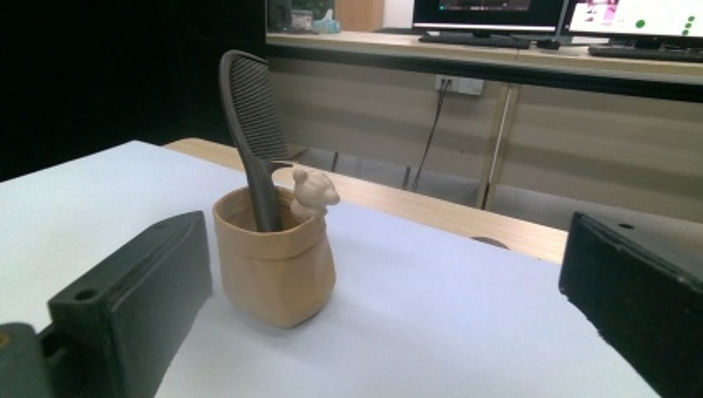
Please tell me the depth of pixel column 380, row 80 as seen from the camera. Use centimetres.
146.5 centimetres

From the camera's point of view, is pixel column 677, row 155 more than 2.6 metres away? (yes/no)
no

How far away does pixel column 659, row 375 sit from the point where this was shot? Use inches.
2.5 inches

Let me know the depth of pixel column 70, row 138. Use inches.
39.6 inches

